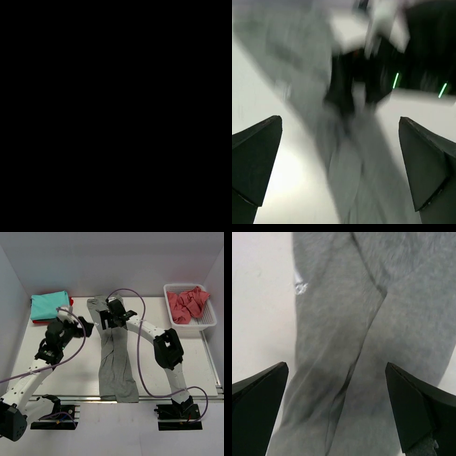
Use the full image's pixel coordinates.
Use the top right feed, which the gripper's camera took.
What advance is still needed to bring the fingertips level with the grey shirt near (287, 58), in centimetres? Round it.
around 30 cm

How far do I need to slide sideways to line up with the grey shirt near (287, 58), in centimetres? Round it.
left 14 cm

